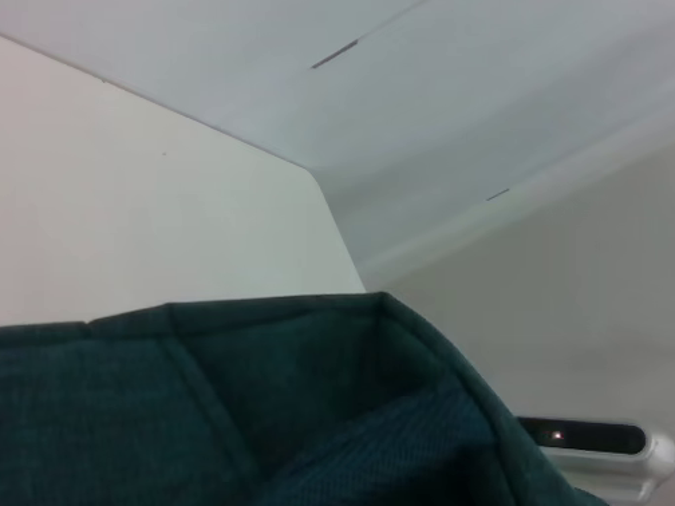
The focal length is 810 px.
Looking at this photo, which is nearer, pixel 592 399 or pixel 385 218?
pixel 385 218

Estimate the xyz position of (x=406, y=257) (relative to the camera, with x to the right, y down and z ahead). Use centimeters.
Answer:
(12.3, 0.8, 145.0)

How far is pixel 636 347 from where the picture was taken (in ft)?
4.877

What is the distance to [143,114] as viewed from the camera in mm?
599

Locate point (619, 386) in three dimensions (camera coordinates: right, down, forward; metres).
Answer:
(0.519, 0.246, 1.496)

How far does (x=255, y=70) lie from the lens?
0.633 metres

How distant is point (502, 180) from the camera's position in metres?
1.214

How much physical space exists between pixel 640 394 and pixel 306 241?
95.1cm

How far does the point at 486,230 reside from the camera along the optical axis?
150.7 cm

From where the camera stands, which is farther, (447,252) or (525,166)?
(447,252)

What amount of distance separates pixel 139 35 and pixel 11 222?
0.180 m

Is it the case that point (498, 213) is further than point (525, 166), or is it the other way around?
point (498, 213)

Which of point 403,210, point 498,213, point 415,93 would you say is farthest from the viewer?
point 498,213

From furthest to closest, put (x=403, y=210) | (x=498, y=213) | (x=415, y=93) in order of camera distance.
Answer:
(x=498, y=213), (x=403, y=210), (x=415, y=93)

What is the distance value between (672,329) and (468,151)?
687 millimetres

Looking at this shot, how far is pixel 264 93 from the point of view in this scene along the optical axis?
67.4cm

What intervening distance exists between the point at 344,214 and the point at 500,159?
22.8cm

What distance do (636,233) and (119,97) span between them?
1139 millimetres

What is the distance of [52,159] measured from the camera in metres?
0.467

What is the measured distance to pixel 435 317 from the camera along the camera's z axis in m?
1.573

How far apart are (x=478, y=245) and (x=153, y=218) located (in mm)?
1080

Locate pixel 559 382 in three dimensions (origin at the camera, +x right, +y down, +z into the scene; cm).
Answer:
(41.5, 24.2, 152.1)

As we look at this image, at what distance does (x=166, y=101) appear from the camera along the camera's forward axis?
628mm
